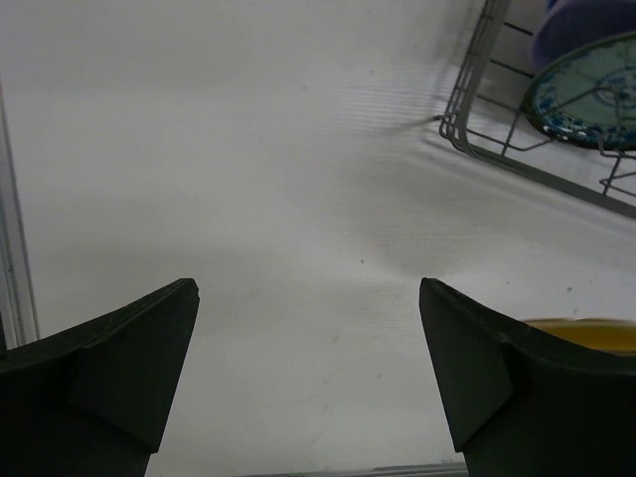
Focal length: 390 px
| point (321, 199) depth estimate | 0.359 metres |
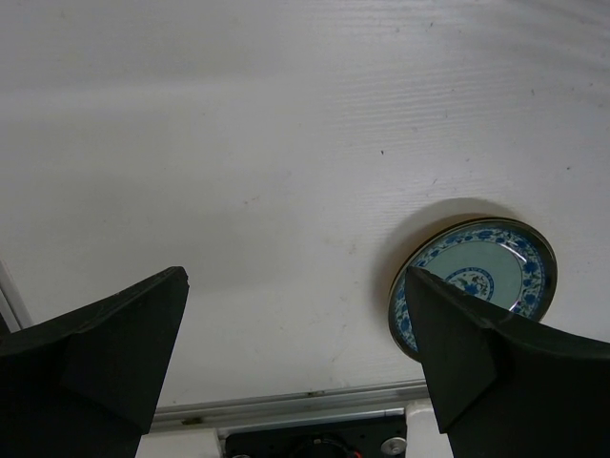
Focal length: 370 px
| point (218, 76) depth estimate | 0.249 metres |
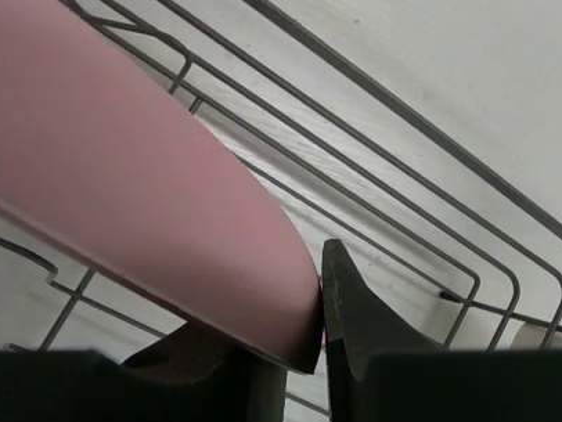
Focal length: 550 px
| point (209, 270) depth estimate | 0.078 metres |
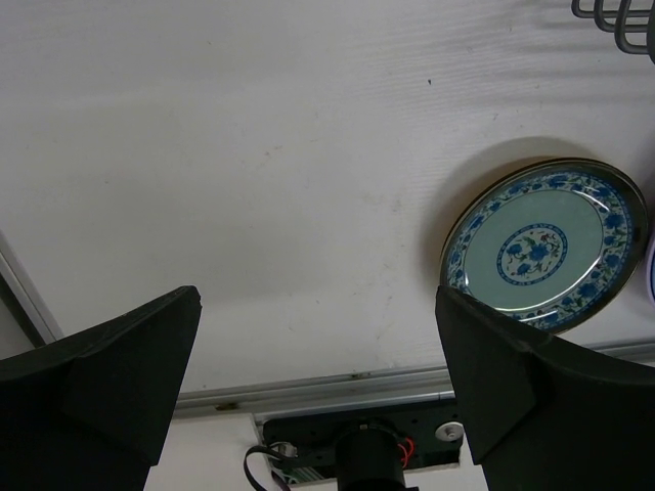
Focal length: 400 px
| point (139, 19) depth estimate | 0.221 metres |
